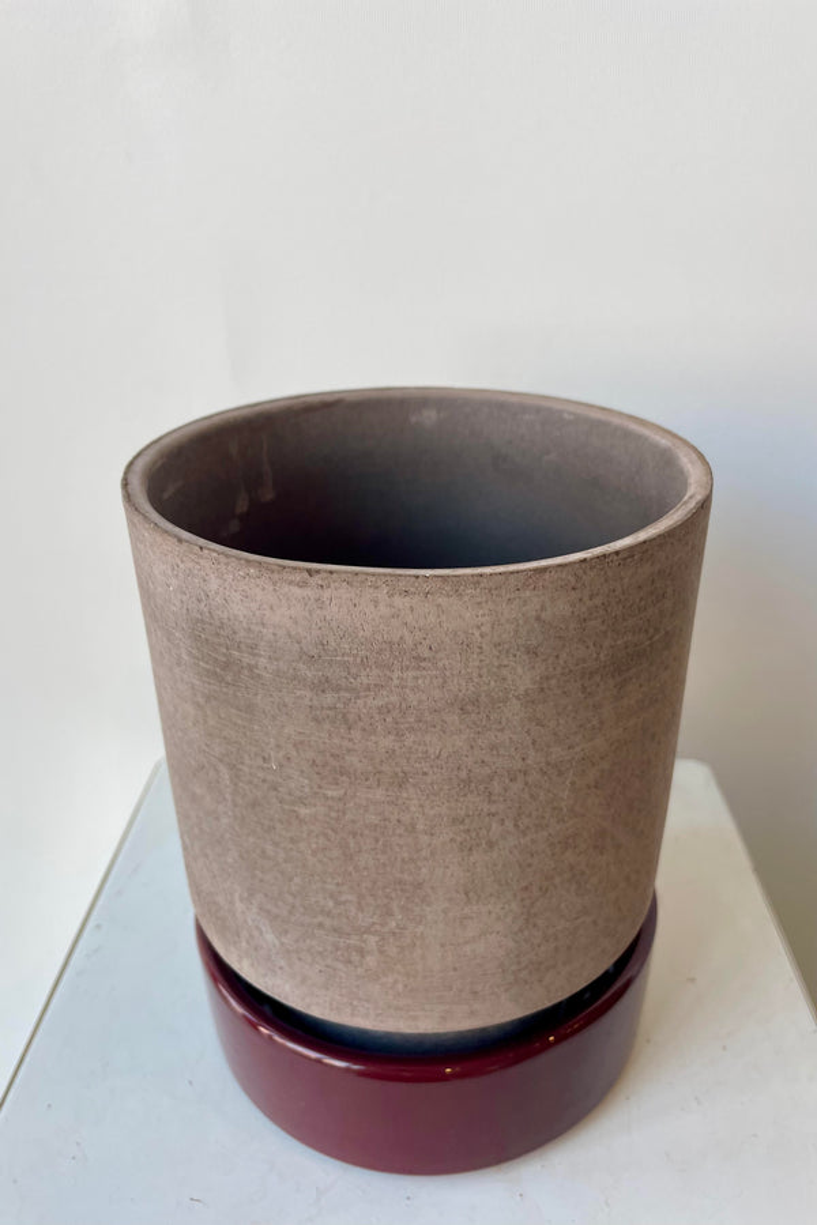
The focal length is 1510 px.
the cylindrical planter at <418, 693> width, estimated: 0.146 metres
